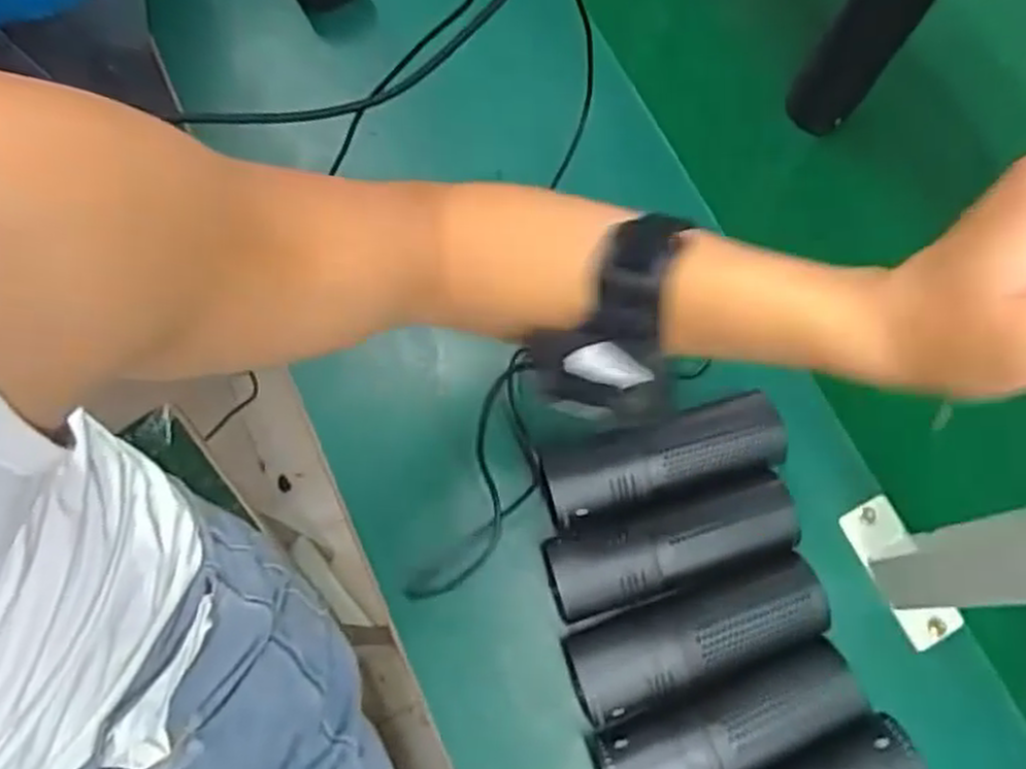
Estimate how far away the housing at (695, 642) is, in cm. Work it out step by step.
Opposite edges: (574, 688), (822, 590)
Actual size: about 17.0 cm
Size in pixels = sqrt((822 - 574)^2 + (688 - 590)^2) = 267 px
Focal length: about 800 px
Distance = focal length * actual size / size in pixels = 800 * 17.0 / 267 = 50.9 cm
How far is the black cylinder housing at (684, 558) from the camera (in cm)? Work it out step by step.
Opposite edges: (549, 584), (796, 512)
Actual size: about 17.0 cm
Size in pixels = sqrt((796 - 549)^2 + (584 - 512)^2) = 257 px
Distance = focal length * actual size / size in pixels = 800 * 17.0 / 257 = 52.9 cm
